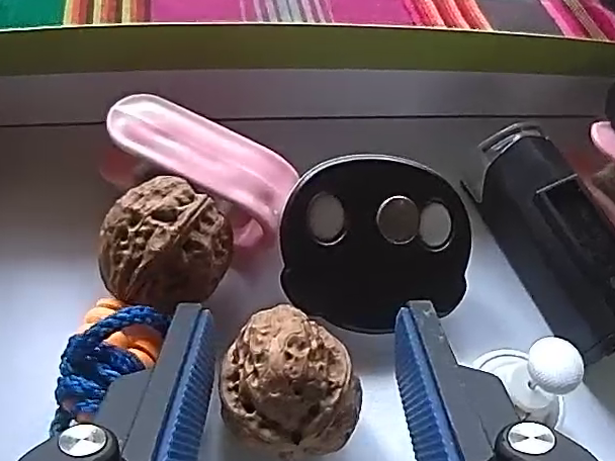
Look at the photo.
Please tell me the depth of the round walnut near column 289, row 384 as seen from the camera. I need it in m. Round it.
0.10
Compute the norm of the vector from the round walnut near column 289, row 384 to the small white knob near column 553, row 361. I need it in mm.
52
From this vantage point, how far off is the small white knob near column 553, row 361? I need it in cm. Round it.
11
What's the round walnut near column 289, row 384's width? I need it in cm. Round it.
3
